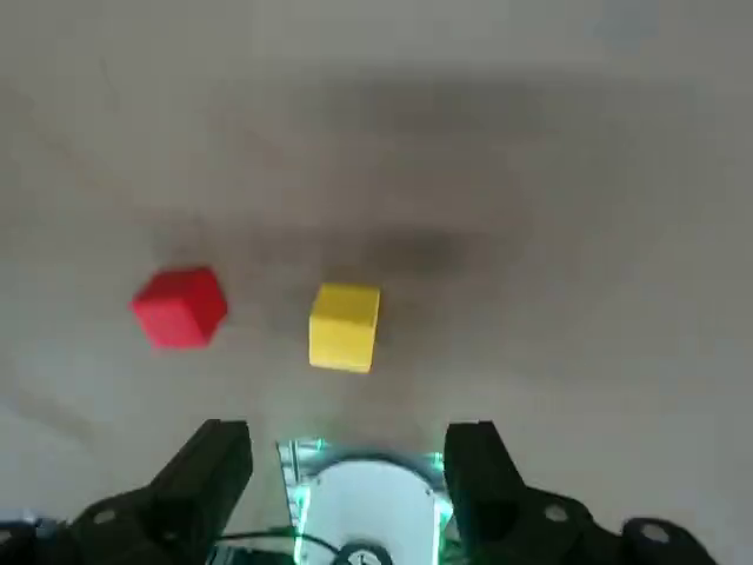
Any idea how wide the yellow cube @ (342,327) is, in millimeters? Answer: Probably around 52mm.
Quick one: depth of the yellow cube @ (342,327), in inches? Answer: 13.3in from the camera.
